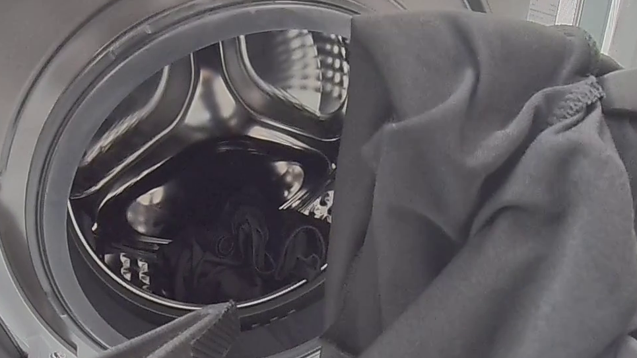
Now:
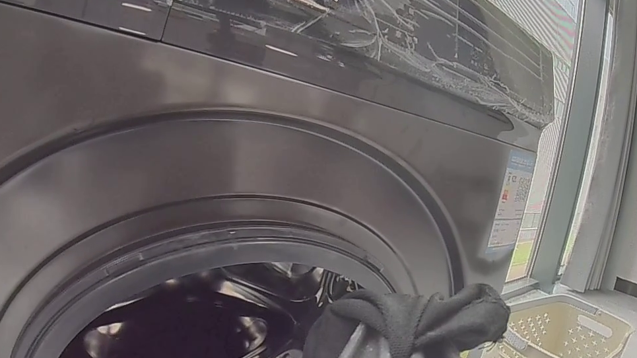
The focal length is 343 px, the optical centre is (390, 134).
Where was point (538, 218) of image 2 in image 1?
hidden
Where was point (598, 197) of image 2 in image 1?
[622, 43]
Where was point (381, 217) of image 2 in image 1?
out of view
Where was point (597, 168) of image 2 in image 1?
[622, 13]
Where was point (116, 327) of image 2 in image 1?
[158, 195]
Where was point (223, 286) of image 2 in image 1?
[254, 130]
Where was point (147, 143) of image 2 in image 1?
out of view
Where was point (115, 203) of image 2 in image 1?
out of view
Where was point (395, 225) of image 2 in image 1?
out of view
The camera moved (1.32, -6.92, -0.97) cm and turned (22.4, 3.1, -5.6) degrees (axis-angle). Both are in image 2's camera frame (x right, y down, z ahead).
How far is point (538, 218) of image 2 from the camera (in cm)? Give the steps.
Match in image 1: hidden, so can't triangulate
Depth ≈ 187.4 cm
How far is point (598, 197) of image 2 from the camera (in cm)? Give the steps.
Match in image 1: (622, 43)
Lens distortion: too large to triangulate
Depth ≈ 177.8 cm
